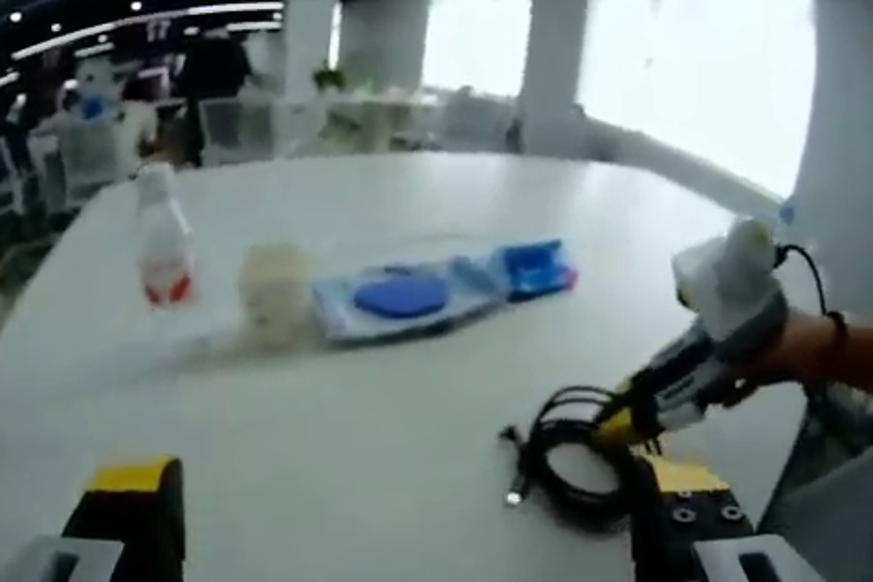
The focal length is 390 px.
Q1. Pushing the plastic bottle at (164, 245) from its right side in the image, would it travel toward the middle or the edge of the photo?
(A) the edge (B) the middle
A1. A

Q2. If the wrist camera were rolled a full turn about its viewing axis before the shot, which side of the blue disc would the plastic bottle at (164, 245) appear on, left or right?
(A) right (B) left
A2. B

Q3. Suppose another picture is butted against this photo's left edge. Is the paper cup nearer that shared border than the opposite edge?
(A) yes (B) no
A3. A

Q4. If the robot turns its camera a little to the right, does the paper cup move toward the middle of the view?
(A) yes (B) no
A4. B

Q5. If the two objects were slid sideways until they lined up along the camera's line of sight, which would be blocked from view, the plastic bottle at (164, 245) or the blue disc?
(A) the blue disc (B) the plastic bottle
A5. A

